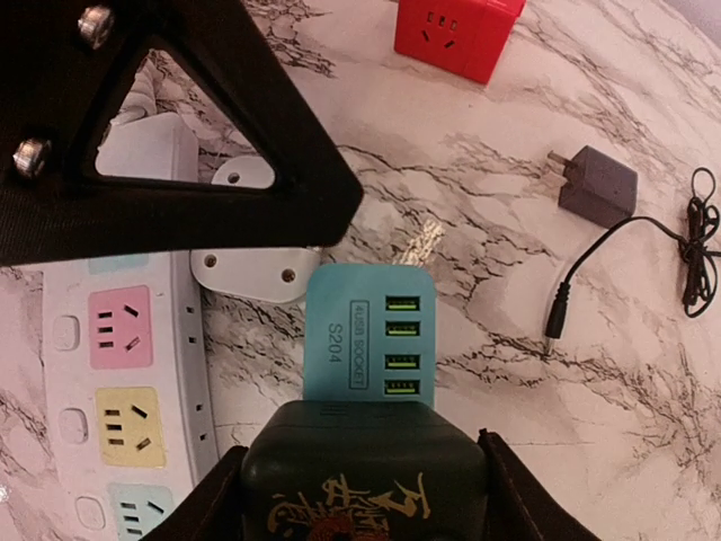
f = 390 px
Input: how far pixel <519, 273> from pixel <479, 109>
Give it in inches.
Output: 4 inches
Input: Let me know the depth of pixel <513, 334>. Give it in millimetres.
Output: 170 millimetres
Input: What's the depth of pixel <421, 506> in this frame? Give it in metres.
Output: 0.07 metres
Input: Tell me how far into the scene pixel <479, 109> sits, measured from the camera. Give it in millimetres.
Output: 197 millimetres
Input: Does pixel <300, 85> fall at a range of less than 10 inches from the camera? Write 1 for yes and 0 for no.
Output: 1
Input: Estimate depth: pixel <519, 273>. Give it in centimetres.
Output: 18 centimetres
